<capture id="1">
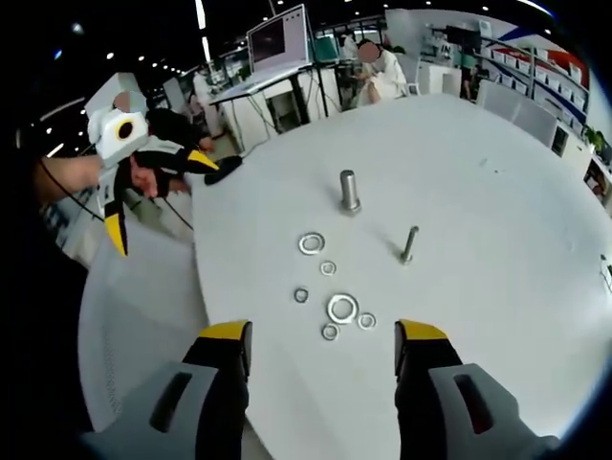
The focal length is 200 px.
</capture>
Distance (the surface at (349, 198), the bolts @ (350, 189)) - 13 millimetres
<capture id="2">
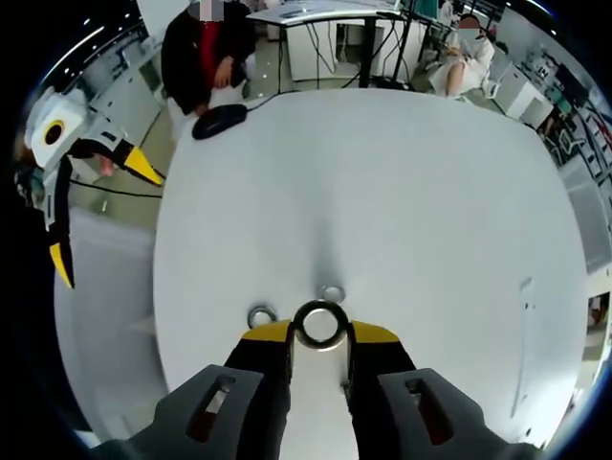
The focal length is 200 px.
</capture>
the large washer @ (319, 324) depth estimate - 202 millimetres
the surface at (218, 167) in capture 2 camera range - 277 millimetres
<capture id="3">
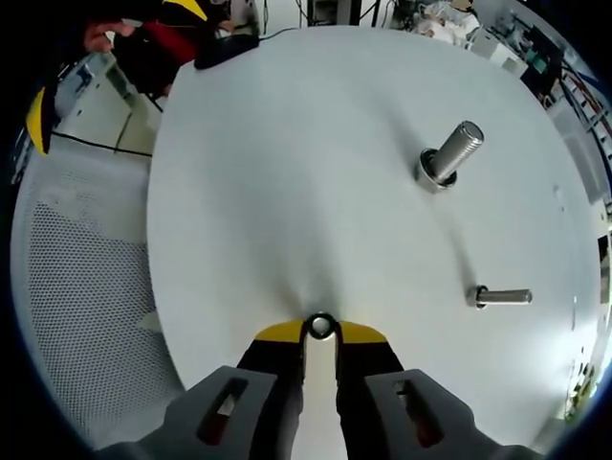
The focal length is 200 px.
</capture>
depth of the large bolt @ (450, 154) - 103 millimetres
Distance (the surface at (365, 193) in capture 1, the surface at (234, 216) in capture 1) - 227 millimetres
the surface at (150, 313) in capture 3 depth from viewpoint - 127 millimetres
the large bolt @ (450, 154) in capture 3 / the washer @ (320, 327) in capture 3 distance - 140 millimetres
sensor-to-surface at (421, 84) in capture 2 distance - 1256 millimetres
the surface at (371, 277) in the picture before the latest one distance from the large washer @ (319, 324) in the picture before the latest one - 76 millimetres
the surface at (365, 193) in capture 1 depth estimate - 312 millimetres
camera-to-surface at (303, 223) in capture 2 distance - 241 millimetres
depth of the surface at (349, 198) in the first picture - 265 millimetres
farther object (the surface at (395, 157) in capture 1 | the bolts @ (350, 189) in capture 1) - the surface at (395, 157) in capture 1
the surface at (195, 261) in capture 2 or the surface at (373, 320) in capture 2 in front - the surface at (373, 320) in capture 2
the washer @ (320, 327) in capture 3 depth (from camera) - 119 millimetres
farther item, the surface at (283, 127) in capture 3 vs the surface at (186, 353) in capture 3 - the surface at (283, 127) in capture 3
